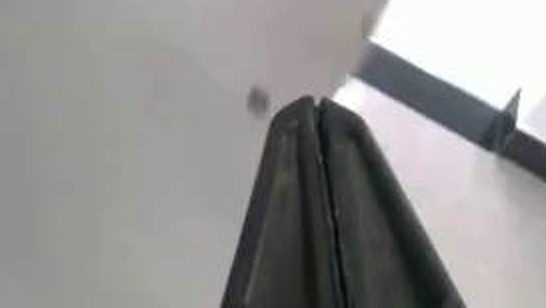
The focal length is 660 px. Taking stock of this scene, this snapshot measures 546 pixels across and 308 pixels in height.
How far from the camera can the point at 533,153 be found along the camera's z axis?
1134 millimetres

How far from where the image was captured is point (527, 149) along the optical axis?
113.4cm

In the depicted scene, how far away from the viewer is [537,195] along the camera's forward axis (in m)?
1.145

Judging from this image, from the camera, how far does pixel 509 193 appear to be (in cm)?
112.7
